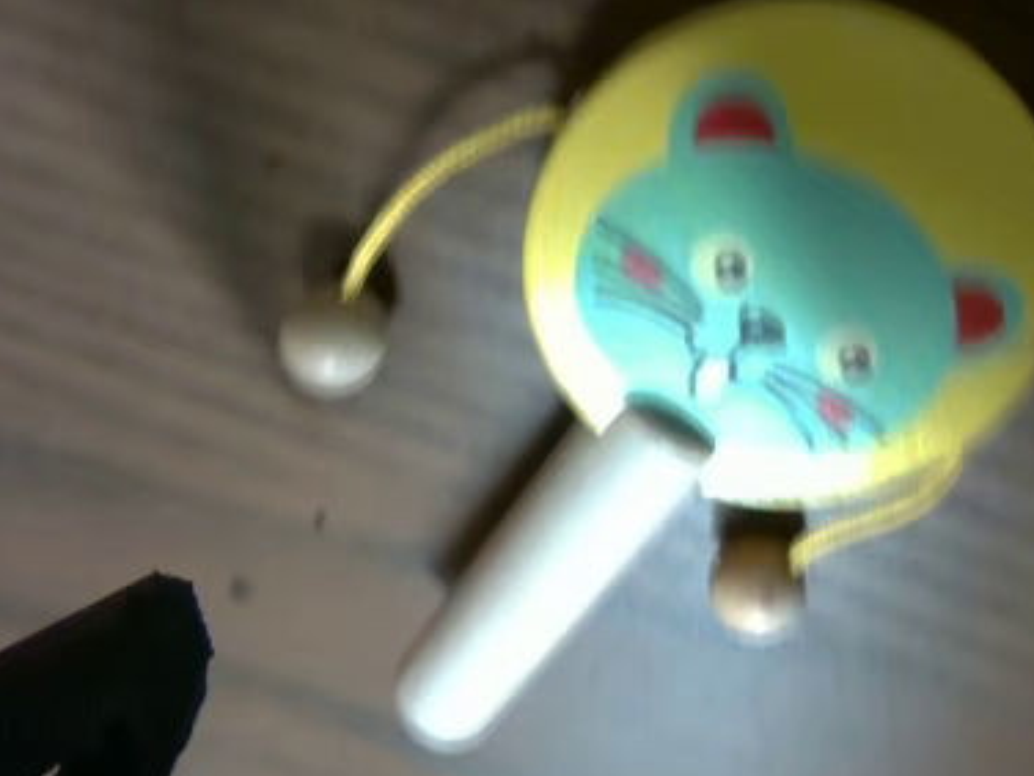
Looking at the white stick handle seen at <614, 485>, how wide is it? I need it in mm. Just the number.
14
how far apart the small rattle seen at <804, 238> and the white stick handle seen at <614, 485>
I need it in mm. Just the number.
34
